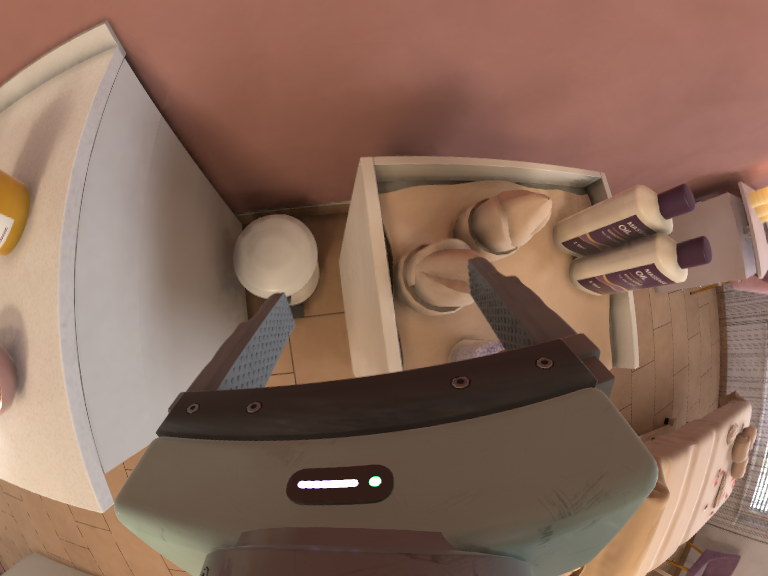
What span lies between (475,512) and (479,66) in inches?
25.92

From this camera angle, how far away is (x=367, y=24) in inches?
14.31

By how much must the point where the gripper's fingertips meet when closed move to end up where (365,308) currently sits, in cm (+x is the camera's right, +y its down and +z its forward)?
(-2.7, 3.1, 33.6)

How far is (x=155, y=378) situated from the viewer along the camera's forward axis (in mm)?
395

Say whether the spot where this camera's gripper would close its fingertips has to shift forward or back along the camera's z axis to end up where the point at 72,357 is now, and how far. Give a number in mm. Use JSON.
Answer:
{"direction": "forward", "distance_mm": 28}

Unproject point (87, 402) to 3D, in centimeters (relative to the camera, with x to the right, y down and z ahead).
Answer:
(-33.5, 12.9, 22.2)

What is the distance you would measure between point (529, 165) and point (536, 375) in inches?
19.77

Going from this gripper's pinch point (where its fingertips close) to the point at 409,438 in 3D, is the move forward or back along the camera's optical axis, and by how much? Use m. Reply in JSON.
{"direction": "back", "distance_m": 0.132}

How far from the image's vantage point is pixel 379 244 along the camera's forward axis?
0.394m

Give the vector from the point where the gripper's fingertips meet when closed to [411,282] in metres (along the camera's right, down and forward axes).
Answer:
(0.037, -0.010, 0.188)

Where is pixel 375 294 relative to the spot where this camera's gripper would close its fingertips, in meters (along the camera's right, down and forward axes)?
(-0.007, 0.005, 0.220)

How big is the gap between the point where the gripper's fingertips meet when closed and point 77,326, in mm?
348

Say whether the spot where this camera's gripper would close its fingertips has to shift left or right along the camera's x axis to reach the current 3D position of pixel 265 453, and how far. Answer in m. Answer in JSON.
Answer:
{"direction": "left", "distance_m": 0.020}

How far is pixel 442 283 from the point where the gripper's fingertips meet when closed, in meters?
0.151

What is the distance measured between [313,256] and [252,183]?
1.006ft

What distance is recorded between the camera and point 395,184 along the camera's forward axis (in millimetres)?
468

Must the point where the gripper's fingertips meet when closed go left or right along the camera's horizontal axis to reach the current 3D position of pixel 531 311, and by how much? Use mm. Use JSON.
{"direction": "right", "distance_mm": 59}

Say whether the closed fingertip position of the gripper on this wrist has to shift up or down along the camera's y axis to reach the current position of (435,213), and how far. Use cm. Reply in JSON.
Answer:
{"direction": "up", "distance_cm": 11.9}

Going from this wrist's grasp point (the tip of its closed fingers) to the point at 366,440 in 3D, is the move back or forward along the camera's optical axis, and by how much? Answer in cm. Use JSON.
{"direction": "back", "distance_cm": 13.1}

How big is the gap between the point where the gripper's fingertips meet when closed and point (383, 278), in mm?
205
